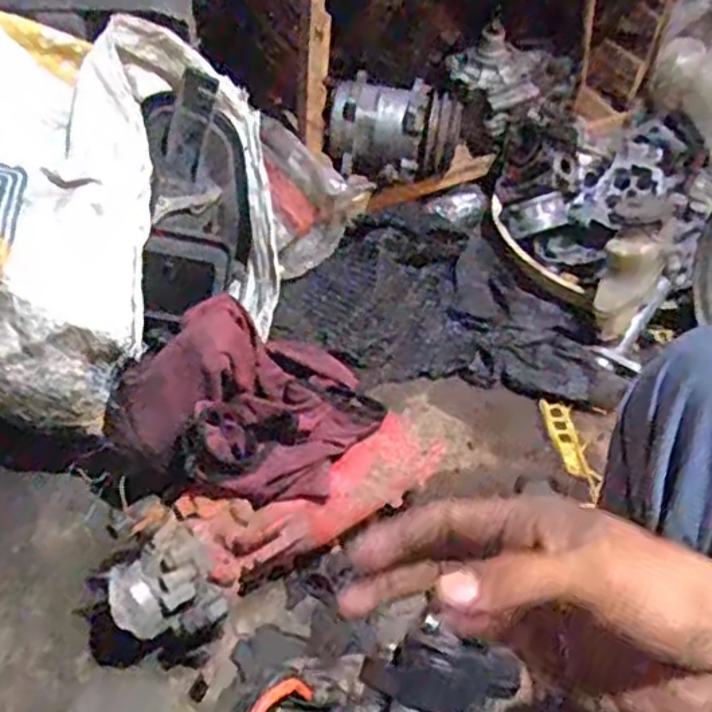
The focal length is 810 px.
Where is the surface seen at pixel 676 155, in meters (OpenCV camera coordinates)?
(0.478, -0.299, 1.201)

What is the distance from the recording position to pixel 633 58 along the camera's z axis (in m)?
1.234

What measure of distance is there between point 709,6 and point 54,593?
114.7 centimetres

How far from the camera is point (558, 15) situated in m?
1.144

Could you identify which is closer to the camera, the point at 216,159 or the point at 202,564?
the point at 202,564

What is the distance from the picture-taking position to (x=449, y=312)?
112.7 cm

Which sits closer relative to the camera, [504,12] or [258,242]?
[258,242]

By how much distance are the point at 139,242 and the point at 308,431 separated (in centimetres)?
24.7

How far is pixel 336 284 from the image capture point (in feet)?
3.646

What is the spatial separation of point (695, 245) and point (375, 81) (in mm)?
491

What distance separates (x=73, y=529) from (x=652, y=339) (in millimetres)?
765

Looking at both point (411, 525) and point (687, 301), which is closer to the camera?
point (411, 525)

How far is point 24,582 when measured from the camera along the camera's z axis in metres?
0.829

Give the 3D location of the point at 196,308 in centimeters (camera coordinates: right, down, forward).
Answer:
(-15.2, -4.6, 78.1)

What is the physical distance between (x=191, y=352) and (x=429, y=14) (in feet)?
2.080

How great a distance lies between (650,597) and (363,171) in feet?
3.076

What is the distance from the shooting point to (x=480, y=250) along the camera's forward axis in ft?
3.867

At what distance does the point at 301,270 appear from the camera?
109.9 cm

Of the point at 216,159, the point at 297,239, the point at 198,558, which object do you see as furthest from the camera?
the point at 297,239

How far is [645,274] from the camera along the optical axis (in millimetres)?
1021

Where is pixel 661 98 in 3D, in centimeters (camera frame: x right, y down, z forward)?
(47.4, -39.9, 125.0)

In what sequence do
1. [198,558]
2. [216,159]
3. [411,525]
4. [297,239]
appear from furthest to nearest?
[297,239]
[216,159]
[198,558]
[411,525]

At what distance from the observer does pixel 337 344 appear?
108.3 cm
